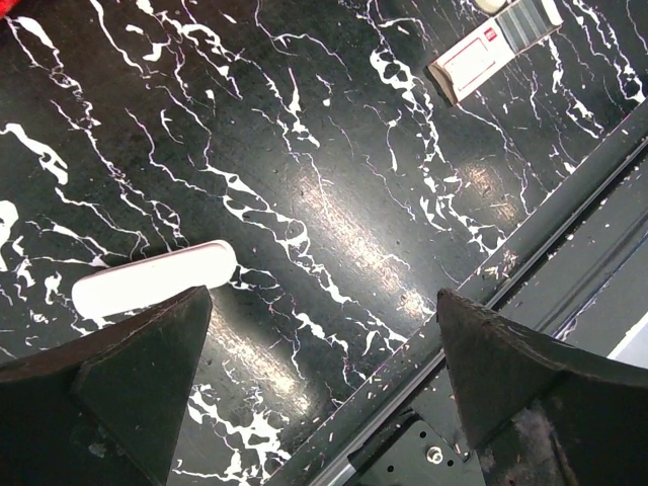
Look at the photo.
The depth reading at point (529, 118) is thirty-six centimetres.
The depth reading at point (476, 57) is thirty-three centimetres.
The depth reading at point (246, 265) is thirty-one centimetres.
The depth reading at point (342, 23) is thirty-two centimetres.
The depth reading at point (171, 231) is thirty centimetres.
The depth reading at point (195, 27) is twenty-nine centimetres.
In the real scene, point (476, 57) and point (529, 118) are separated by eight centimetres, point to point.
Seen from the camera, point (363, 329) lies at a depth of thirty-four centimetres.
